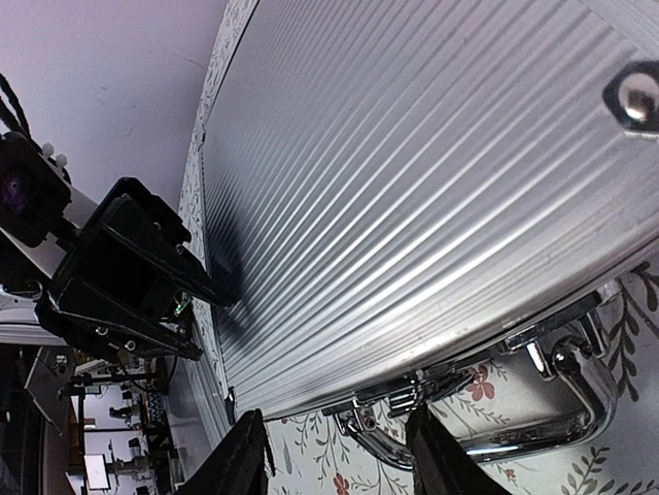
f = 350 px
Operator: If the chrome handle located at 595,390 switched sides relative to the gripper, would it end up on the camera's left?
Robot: yes
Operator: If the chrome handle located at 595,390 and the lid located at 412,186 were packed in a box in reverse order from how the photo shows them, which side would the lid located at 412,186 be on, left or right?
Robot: right
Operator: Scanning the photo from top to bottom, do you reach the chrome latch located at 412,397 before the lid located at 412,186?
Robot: no
